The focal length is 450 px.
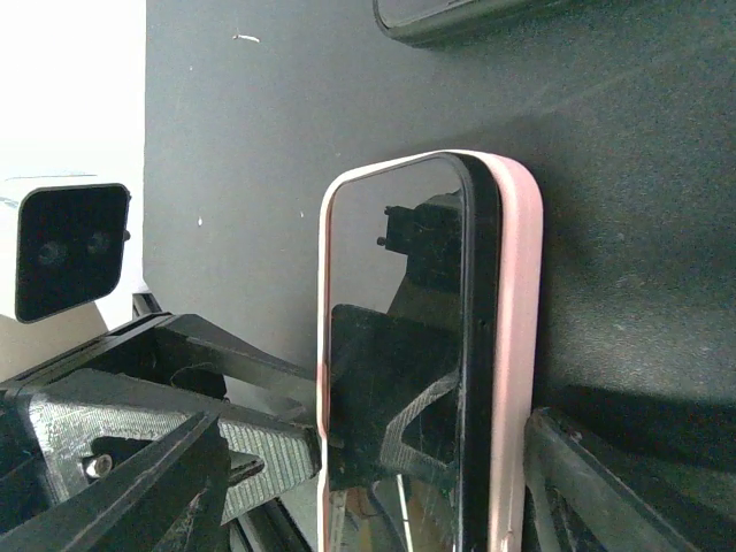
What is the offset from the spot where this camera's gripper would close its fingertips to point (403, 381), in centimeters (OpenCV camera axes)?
(0.6, -1.0, 0.7)

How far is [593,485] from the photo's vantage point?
0.07 metres

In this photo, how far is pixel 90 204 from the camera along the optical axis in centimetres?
14.2

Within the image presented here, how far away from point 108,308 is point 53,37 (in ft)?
1.06

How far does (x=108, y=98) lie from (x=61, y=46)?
6.4 centimetres

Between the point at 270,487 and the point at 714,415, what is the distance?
0.11 meters

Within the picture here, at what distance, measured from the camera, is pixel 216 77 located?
278mm

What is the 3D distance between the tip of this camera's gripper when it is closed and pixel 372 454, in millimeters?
23

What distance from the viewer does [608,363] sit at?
0.09m

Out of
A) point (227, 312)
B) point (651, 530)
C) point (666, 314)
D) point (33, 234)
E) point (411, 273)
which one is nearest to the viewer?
point (651, 530)

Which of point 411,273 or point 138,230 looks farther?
point 138,230

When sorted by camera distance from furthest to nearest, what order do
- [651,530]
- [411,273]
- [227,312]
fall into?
[227,312]
[411,273]
[651,530]

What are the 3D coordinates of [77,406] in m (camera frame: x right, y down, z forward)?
(-0.080, 0.036, 0.125)

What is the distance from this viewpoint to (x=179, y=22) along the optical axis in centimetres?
35.1

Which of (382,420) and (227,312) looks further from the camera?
(227,312)

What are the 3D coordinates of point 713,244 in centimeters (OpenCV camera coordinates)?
(5.6, -0.5, 7.1)

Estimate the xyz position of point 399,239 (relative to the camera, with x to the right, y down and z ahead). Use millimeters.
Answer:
(8, -9, 103)

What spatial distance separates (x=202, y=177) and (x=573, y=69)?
27.1 cm

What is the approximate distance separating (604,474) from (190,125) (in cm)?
34.7

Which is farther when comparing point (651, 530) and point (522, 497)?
point (522, 497)

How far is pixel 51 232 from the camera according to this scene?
131 millimetres

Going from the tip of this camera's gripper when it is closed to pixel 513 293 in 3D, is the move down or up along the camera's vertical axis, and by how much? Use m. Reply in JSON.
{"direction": "up", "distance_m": 0.030}

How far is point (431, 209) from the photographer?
9.3cm

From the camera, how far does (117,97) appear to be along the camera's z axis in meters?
0.53

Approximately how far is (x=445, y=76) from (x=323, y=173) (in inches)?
2.65

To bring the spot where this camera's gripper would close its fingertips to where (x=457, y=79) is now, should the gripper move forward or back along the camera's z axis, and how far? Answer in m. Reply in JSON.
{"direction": "forward", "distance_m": 0.019}

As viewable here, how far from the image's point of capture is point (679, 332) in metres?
0.07
